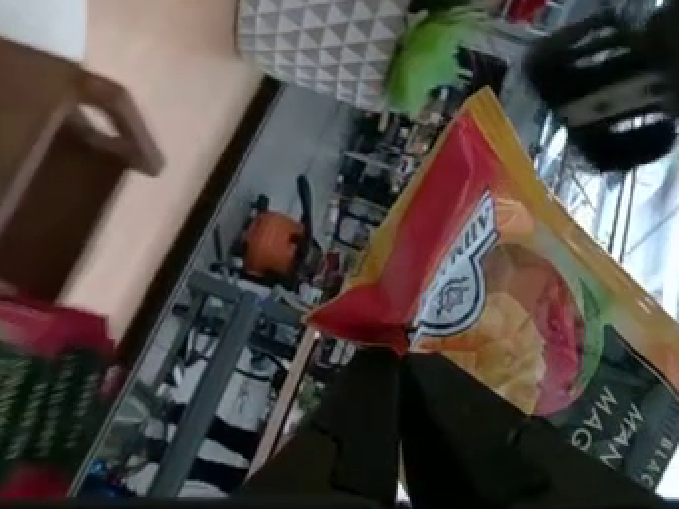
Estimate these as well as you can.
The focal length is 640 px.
Q1. Let me know the depth of the orange-yellow tea sachet at pixel (519, 300).
[A] 12 cm [B] 6 cm
A1. [A] 12 cm

Q2. Of the spot at pixel (80, 56) and the spot at pixel (460, 395), which one is farther from the camera?
[A] the spot at pixel (80, 56) [B] the spot at pixel (460, 395)
A2. [A] the spot at pixel (80, 56)

Q3. Is the camera more than 4 cm away from the spot at pixel (555, 466)?
[A] No [B] Yes
A3. [B] Yes

Q4. How far does the spot at pixel (339, 28) lie from the point of view of this shot?
[A] 47 cm [B] 69 cm [C] 100 cm
A4. [A] 47 cm

